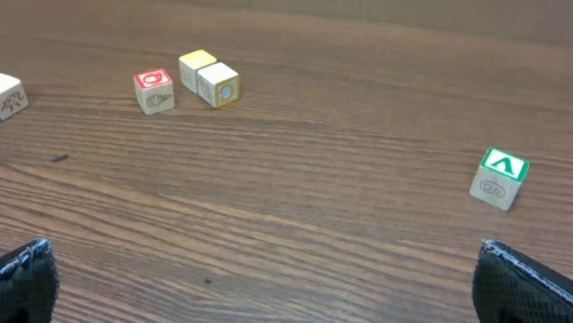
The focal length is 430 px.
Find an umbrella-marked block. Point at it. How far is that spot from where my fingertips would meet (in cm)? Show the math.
Where the fingertips would meet: pixel (261, 263), depth ≈ 9.5 cm
Umbrella-marked block: pixel (501, 171), depth ≈ 30.7 cm
Ahead = object depth − fingertip depth = 30.7 − 9.5 = 21.2 cm
Right of the fingertips ≈ 17.1 cm
Down from the fingertips ≈ 1.3 cm
Distance = √(ahead² + right² + down²) = √(21.2² + 17.1² + 1.3²) = 27.3 cm
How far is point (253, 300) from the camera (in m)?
0.26
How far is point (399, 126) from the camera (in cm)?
40.4
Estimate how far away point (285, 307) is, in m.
0.26
